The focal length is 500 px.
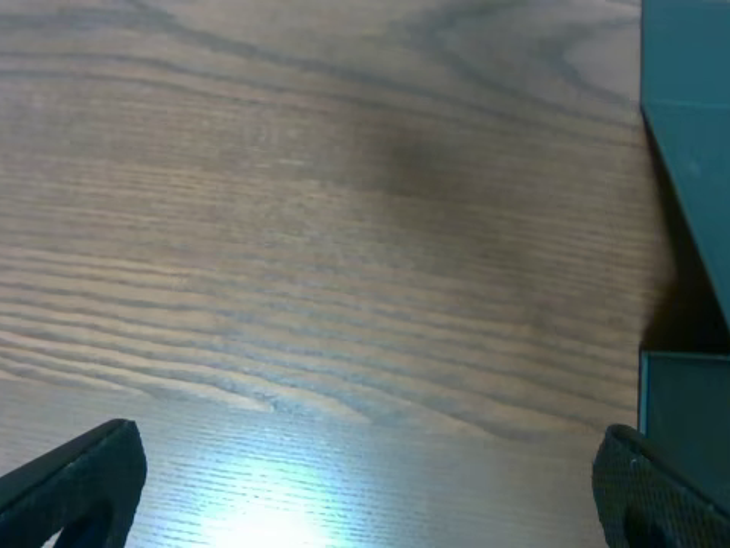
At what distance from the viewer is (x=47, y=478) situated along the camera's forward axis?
69mm

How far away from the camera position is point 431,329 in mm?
303

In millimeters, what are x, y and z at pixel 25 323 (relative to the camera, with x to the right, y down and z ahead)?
(-211, 31, 304)

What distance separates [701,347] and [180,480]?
12.87 inches

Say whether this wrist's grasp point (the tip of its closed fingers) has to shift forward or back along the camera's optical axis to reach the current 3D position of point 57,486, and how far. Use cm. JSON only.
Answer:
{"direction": "back", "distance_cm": 2.5}

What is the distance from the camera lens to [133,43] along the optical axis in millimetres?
329

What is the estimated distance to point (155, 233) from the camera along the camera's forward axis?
0.31 meters

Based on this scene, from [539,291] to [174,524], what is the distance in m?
0.26

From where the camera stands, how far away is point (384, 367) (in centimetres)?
30.0

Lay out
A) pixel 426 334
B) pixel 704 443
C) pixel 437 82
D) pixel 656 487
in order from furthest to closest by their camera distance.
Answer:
pixel 437 82
pixel 426 334
pixel 704 443
pixel 656 487

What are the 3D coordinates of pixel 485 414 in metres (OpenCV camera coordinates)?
(0.073, 0.085, 0.297)

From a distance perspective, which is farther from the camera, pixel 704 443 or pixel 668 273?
pixel 668 273

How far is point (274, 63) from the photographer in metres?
0.33

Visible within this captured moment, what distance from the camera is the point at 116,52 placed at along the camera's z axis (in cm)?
32.8

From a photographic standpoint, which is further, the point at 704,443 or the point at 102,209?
the point at 102,209

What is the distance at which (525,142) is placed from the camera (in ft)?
1.04

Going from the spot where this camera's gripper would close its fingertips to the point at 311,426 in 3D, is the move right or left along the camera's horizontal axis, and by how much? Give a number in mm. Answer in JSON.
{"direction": "left", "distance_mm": 31}

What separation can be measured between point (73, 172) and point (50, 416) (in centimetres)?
15.3

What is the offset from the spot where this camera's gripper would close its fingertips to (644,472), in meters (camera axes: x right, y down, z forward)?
(0.046, -0.002, -0.017)

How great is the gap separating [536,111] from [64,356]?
0.34 meters

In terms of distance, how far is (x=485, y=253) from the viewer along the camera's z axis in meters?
0.31

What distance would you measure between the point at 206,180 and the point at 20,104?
136 mm

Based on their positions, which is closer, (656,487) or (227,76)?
(656,487)

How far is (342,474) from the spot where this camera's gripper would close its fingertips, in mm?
215

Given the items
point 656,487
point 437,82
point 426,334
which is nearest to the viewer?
point 656,487

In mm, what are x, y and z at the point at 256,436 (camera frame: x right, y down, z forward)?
(-65, 97, 295)

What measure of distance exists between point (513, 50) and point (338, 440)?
27.5 centimetres
